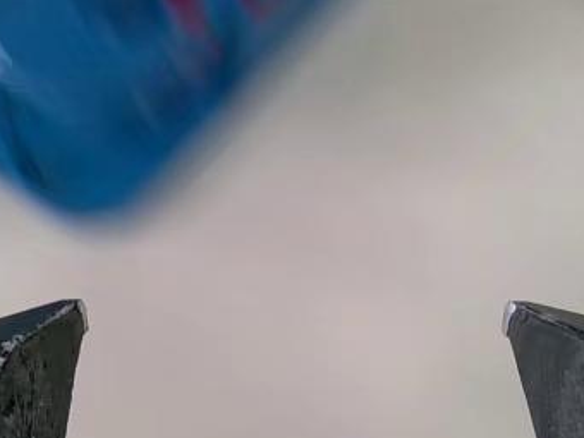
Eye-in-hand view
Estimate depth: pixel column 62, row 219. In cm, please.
I'd say 17.1 cm.
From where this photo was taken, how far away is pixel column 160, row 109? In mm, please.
Close to 166 mm.
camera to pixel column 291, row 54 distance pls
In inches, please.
About 8.6 in.
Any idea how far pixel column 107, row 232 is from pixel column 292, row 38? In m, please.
~0.090 m
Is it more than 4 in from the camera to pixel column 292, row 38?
Yep
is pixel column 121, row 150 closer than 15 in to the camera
Yep
